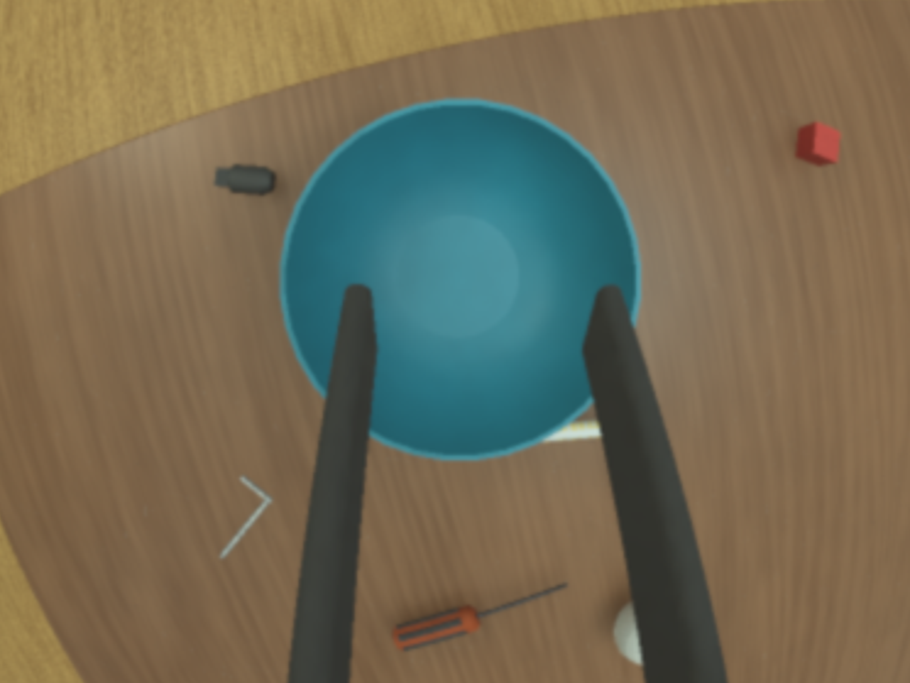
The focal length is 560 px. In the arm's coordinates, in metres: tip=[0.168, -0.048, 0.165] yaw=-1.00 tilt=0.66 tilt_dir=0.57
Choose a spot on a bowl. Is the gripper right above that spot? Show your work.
Bowl: at (461, 272)
Where the gripper would land, going straight down: (454, 274)
Offset right in the image ~ 0.004 m
Offset up in the image ~ 0.001 m
Image right, in the arm's axes = (cos(yaw), sin(yaw)) = (cos(-1.00), sin(-1.00)) = (0.540, -0.841)
Image up, in the arm's axes = (-sin(yaw), cos(yaw)) = (0.841, 0.540)
Move = offset right * image right + offset up * image up = 0.004 * (0.540, -0.841) + 0.001 * (0.841, 0.540) = (0.003, -0.003) m
Target = tip + move = (0.168, -0.048) + (0.003, -0.003) = (0.171, -0.051) m
Length of the move = sqrt(0.003**2 + (-0.003)**2) = 0.004 m
Lined up (within 0.02 m)? 0.004 < 0.02, so yes
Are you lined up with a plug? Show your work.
Plug: at (245, 179)
Where the gripper would land, going straight down: (454, 274)
Offset right in the image ~ -0.133 m
Offset up in the image ~ 0.059 m
Image right, in the arm's axes = (cos(yaw), sin(yaw)) = (cos(-1.00), sin(-1.00)) = (0.540, -0.841)
Image up, in the arm's axes = (-sin(yaw), cos(yaw)) = (0.841, 0.540)
Move = offset right * image right + offset up * image up = -0.133 * (0.540, -0.841) + 0.059 * (0.841, 0.540) = (-0.022, 0.144) m
Target = tip + move = (0.168, -0.048) + (-0.022, 0.144) = (0.146, 0.096) m
Length of the move = sqrt((-0.022)**2 + 0.144**2) = 0.146 m
Lined up (within 0.02 m)? 0.146 >= 0.02, so no
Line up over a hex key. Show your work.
Hex key: at (250, 517)
Where the gripper would land, going straight down: (454, 274)
Offset right in the image ~ -0.145 m
Offset up in the image ~ -0.176 m
Image right, in the arm's axes = (cos(yaw), sin(yaw)) = (cos(-1.00), sin(-1.00)) = (0.540, -0.841)
Image up, in the arm's axes = (-sin(yaw), cos(yaw)) = (0.841, 0.540)
Move = offset right * image right + offset up * image up = -0.145 * (0.540, -0.841) + (-0.176) * (0.841, 0.540) = (-0.226, 0.027) m
Target = tip + move = (0.168, -0.048) + (-0.226, 0.027) = (-0.058, -0.021) m
Length of the move = sqrt((-0.226)**2 + 0.027**2) = 0.228 m
Lined up before moving (within 0.02 m)? 0.228 >= 0.02, so no
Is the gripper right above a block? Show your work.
Block: at (818, 145)
Where the gripper would land, going straight down: (454, 274)
Offset right in the image ~ 0.259 m
Offset up in the image ~ 0.093 m
Image right, in the arm's axes = (cos(yaw), sin(yaw)) = (cos(-1.00), sin(-1.00)) = (0.540, -0.841)
Image up, in the arm's axes = (-sin(yaw), cos(yaw)) = (0.841, 0.540)
Move = offset right * image right + offset up * image up = 0.259 * (0.540, -0.841) + 0.093 * (0.841, 0.540) = (0.218, -0.168) m
Target = tip + move = (0.168, -0.048) + (0.218, -0.168) = (0.386, -0.216) m
Length of the move = sqrt(0.218**2 + (-0.168)**2) = 0.275 m
Lined up (within 0.02 m)? 0.275 >= 0.02, so no
